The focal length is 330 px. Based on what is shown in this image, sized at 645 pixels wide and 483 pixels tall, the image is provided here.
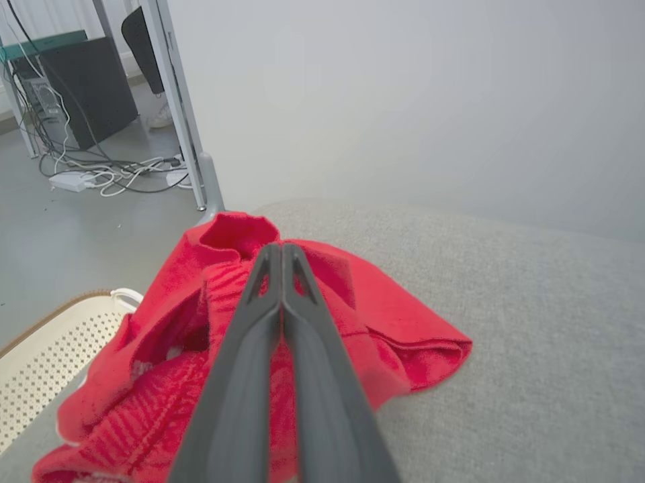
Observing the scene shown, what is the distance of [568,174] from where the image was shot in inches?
20.49

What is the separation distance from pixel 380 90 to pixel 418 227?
339mm

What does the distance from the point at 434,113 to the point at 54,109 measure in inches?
58.65

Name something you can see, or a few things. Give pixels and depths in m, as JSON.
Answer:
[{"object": "cream perforated basket", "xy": [15, 396], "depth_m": 0.466}]

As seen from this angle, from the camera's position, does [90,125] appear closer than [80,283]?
No

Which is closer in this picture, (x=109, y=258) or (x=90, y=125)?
(x=109, y=258)

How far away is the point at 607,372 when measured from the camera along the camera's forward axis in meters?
0.188

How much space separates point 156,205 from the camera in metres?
1.097

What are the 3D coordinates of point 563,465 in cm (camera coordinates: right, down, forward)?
(10.6, 9.9, 15.3)

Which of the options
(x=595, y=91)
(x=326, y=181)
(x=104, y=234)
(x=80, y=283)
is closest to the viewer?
(x=595, y=91)

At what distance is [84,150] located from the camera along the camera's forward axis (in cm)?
134.4

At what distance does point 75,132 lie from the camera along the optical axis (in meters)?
1.285

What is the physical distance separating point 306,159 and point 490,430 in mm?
602

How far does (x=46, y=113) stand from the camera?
49.15 inches

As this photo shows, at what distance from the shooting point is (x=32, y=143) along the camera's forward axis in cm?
146.4

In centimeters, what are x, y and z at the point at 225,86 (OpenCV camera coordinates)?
(-20.1, -32.2, 66.3)

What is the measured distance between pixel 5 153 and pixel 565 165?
232.7 cm

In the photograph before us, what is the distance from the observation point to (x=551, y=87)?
46.7cm
